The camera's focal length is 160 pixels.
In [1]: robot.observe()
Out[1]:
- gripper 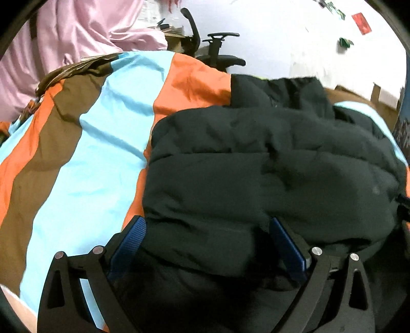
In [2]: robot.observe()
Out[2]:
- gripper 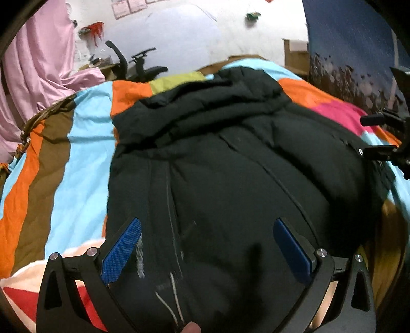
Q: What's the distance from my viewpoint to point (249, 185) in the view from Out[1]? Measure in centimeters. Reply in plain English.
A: It's 13.4 centimeters away.
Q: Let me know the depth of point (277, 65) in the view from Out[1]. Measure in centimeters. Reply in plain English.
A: 134.0 centimeters or so.
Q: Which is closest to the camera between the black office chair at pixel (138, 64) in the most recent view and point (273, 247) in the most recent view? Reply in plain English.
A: That's point (273, 247) in the most recent view.
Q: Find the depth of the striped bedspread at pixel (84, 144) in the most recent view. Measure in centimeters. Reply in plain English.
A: It's about 40.9 centimeters away.
